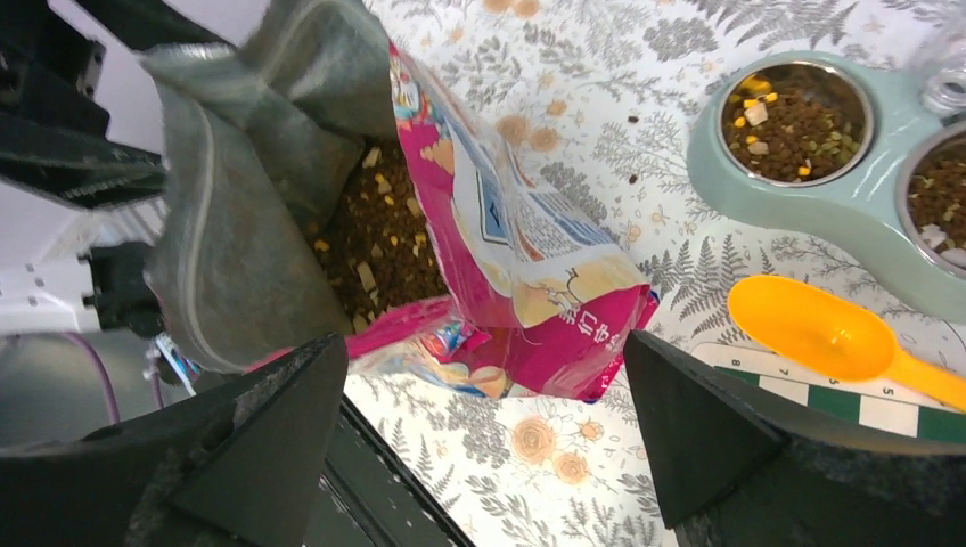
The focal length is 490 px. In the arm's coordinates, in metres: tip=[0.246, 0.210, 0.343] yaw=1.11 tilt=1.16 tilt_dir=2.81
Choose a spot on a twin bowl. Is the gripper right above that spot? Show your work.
Twin bowl: pixel (797, 210)
Spot straight below the gripper: (590, 386)
Offset right in the image ≈ 0.180 m
Offset up in the image ≈ 0.141 m
Image right, in the arm's axes = (cos(yaw), sin(yaw)) = (cos(1.11), sin(1.11)) = (0.445, 0.896)
Image up, in the arm's axes = (-sin(yaw), cos(yaw)) = (-0.896, 0.445)
Move = offset right × image right + offset up × image up = 0.180 × (0.445, 0.896) + 0.141 × (-0.896, 0.445) = (-0.046, 0.224) m
Target = tip + move = (0.246, 0.210) + (-0.046, 0.224) = (0.200, 0.434) m
Length of the move = √((-0.046)² + 0.224²) = 0.229 m
Lined up (within 0.02 m)? 0.229 ≥ 0.02, so no
